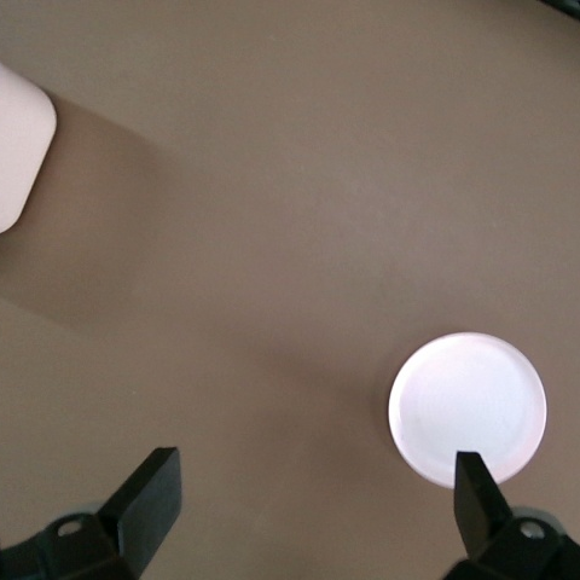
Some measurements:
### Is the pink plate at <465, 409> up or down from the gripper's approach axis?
down

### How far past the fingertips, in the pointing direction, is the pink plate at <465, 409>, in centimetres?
38.4

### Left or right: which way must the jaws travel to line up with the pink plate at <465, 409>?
right

